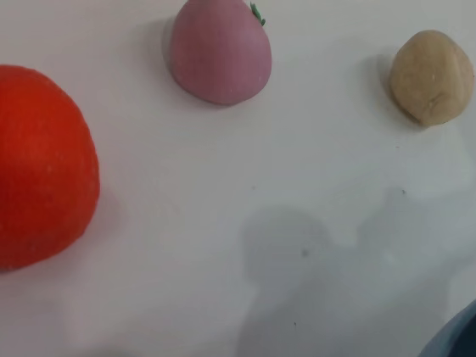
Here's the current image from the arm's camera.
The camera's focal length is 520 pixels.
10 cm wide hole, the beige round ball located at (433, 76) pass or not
yes
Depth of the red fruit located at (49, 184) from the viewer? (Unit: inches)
The depth of the red fruit located at (49, 184) is 8.0 in.
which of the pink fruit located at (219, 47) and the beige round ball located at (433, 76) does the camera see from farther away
Depth comparison of the pink fruit located at (219, 47) and the beige round ball located at (433, 76): the farther is the beige round ball.
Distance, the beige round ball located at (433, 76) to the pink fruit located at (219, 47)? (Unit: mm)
The 3D distance between the beige round ball located at (433, 76) and the pink fruit located at (219, 47) comes to 155 mm.
